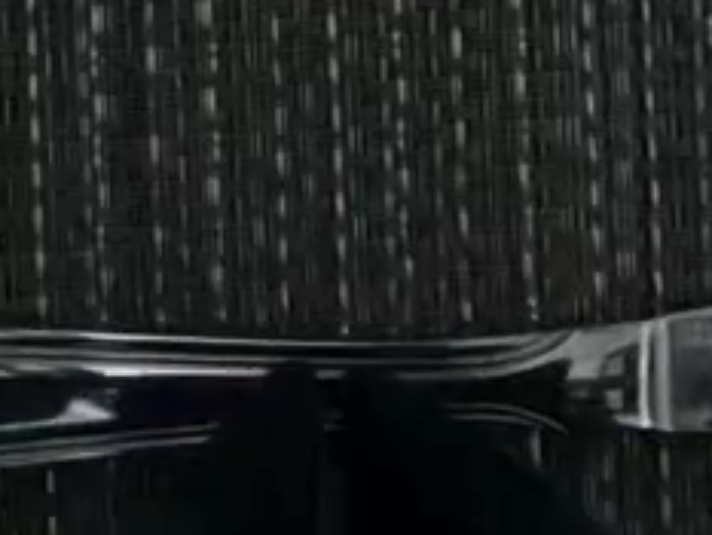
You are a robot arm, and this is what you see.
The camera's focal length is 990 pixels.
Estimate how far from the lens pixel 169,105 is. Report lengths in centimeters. Estimated at 10.8 cm.
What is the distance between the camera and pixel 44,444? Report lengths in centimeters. Somewhere near 10.7 cm.
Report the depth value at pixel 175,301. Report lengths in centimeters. Approximately 10.8 cm.
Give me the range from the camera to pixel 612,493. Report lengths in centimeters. Around 11.6 cm.
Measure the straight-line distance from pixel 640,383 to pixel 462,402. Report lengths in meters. It's about 0.020 m.
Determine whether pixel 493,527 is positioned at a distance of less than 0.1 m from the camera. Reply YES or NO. YES
